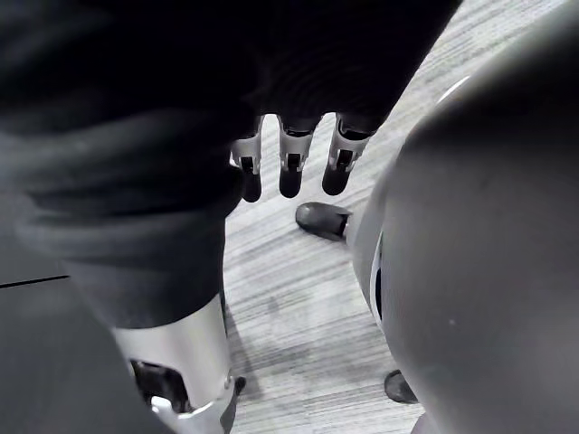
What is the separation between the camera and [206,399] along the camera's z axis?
3.31 inches

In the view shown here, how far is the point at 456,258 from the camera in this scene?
0.282 ft

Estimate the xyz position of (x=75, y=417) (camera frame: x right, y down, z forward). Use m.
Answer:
(-0.253, 0.234, 0.334)

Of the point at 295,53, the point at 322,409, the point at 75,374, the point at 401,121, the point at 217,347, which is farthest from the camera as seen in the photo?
the point at 322,409

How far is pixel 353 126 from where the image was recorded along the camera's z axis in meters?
0.113

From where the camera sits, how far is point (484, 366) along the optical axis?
0.078 m

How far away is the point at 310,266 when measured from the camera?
0.615 m

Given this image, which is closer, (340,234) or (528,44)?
(528,44)

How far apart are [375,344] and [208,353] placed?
1.927 feet

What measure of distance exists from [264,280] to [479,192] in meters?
0.594

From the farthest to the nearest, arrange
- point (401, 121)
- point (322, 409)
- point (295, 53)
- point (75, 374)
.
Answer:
1. point (322, 409)
2. point (401, 121)
3. point (75, 374)
4. point (295, 53)

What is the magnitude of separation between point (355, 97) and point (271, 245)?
0.566 metres

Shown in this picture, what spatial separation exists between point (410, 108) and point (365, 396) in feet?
1.974

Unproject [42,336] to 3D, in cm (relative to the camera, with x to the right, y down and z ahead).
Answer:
(-29.6, 13.7, 34.0)

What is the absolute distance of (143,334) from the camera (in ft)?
0.219

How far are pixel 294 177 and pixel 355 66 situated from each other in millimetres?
129

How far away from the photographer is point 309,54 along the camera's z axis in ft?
0.206

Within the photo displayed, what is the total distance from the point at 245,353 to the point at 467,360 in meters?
0.661

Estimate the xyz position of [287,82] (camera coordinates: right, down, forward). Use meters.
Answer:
(0.001, -0.037, 0.071)

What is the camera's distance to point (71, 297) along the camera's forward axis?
38.7 centimetres

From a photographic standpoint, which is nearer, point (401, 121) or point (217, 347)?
point (217, 347)

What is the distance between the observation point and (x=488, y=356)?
77mm

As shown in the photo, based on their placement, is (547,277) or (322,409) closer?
(547,277)
